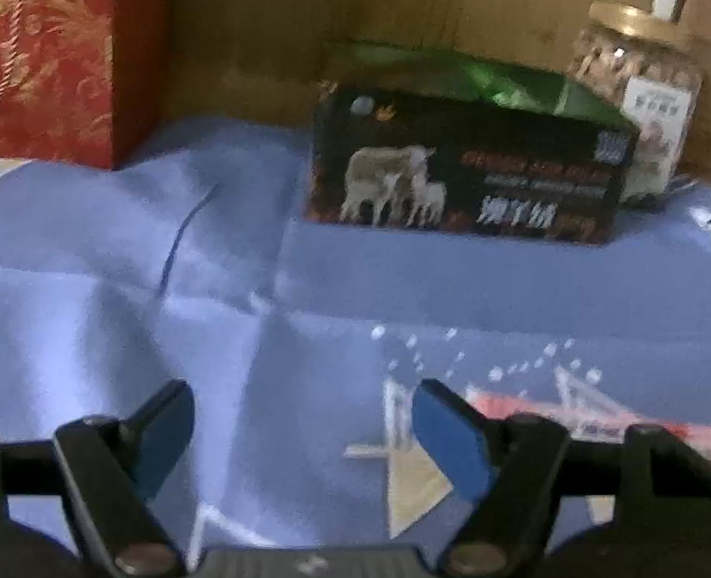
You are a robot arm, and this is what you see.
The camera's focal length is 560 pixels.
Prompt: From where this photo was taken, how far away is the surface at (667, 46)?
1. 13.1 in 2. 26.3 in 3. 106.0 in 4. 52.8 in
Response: 1

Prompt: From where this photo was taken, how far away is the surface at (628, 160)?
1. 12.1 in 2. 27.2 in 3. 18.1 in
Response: 1

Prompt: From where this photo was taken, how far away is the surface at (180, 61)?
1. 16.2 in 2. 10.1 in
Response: 1

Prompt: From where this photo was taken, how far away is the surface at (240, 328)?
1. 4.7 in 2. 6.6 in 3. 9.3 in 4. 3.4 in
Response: 3

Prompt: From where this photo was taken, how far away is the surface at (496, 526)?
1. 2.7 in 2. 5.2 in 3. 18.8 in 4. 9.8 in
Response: 1

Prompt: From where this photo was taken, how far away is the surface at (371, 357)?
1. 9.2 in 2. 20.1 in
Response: 1

